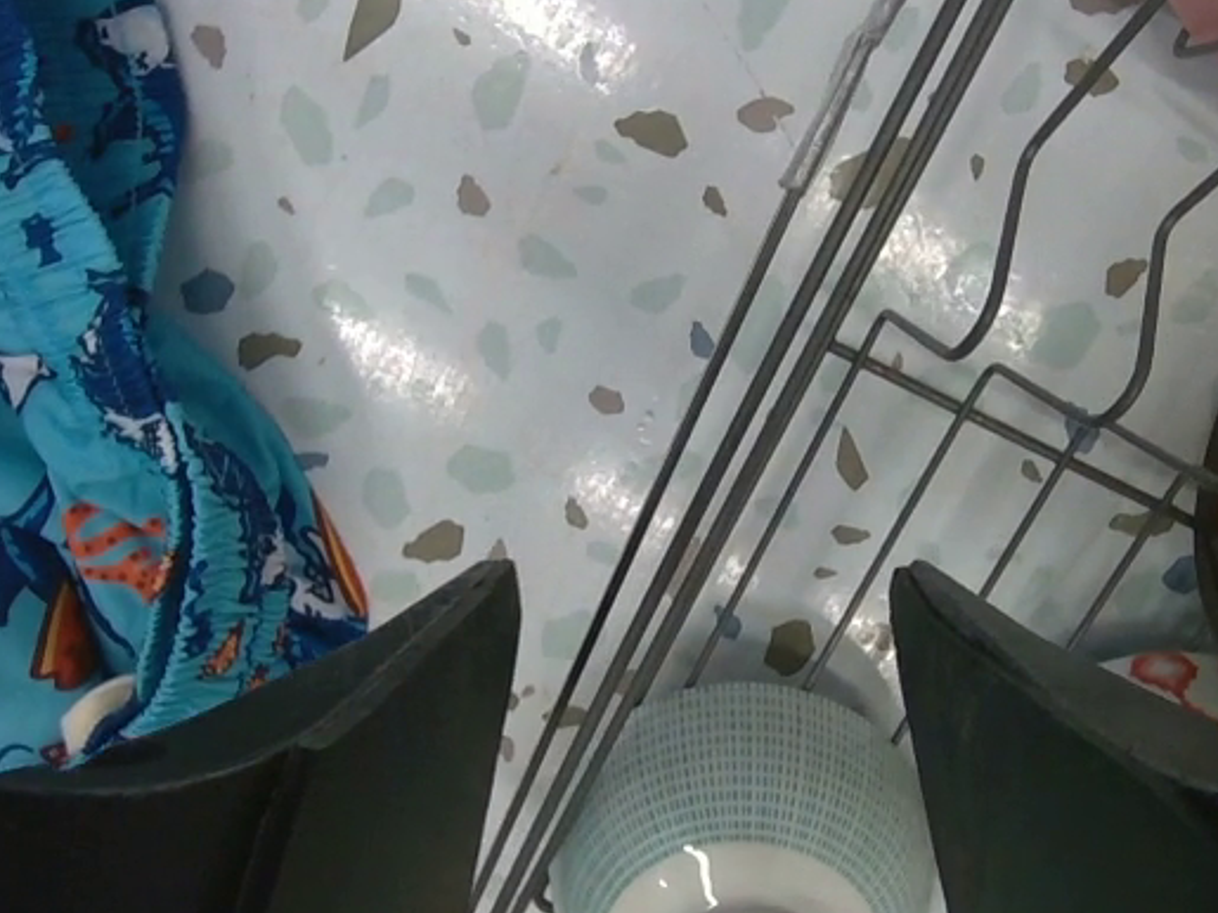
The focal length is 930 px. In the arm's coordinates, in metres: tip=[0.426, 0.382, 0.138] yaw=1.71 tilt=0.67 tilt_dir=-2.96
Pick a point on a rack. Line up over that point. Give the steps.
Rack: at (708, 509)
Spot straight below the gripper: (720, 442)
Error right in the picture ≈ -0.004 m
Error up in the picture ≈ -0.021 m
Picture right, in the arm's axes = (cos(yaw), sin(yaw)) = (cos(1.71), sin(1.71)) = (-0.139, 0.990)
Picture up, in the arm's axes = (-sin(yaw), cos(yaw)) = (-0.990, -0.139)
Move = error right × picture right + error up × picture up = -0.004 × (-0.139, 0.990) + (-0.021) × (-0.990, -0.139) = (0.021, -0.001) m
Target = tip + move = (0.426, 0.382) + (0.021, -0.001) = (0.447, 0.381) m
Distance to move = √(0.021² + (-0.001)²) = 0.021 m
Lined up to begin with (within 0.02 m)? 0.021 ≥ 0.02, so no
